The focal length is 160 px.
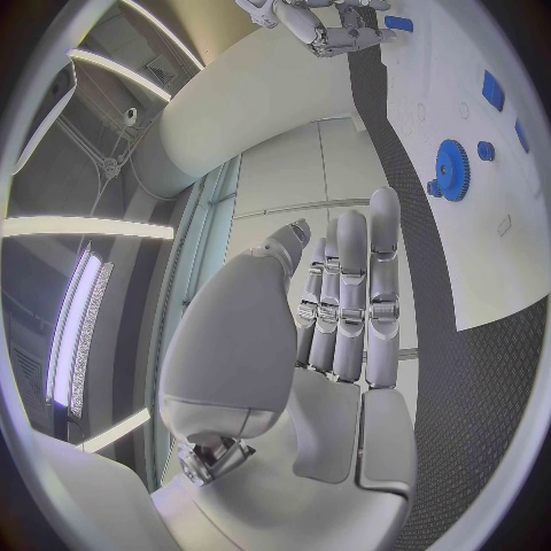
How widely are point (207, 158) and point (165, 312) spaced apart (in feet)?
4.569

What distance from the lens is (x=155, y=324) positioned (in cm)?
131.6

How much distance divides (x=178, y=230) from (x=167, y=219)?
35.0cm

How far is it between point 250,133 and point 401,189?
1169 millimetres

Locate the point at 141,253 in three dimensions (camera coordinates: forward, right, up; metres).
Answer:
(1.377, -1.557, 0.222)

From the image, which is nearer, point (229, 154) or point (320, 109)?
point (320, 109)

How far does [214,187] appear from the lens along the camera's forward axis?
6.948ft

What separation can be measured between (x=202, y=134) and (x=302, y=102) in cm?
83.7

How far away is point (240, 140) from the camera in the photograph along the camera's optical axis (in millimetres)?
1076

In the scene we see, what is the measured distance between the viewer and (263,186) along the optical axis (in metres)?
1.452

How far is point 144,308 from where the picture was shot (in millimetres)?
1396

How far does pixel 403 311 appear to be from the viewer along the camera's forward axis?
2.691 ft

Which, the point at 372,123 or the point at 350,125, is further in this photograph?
the point at 350,125

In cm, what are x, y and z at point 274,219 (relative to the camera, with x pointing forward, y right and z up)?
(133.9, -2.9, 40.5)

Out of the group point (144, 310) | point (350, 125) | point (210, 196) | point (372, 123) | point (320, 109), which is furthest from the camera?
point (210, 196)

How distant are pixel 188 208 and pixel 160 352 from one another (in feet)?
4.795

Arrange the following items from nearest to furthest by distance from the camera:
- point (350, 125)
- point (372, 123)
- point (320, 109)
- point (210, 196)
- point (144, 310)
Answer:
1. point (372, 123)
2. point (320, 109)
3. point (350, 125)
4. point (144, 310)
5. point (210, 196)

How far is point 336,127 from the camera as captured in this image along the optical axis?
1127mm

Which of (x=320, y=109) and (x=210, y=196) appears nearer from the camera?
(x=320, y=109)

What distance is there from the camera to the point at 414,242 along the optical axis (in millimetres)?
241

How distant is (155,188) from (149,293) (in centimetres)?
103.5

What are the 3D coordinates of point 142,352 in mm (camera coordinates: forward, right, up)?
(1241, -1464, -656)

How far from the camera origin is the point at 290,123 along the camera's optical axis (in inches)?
36.16
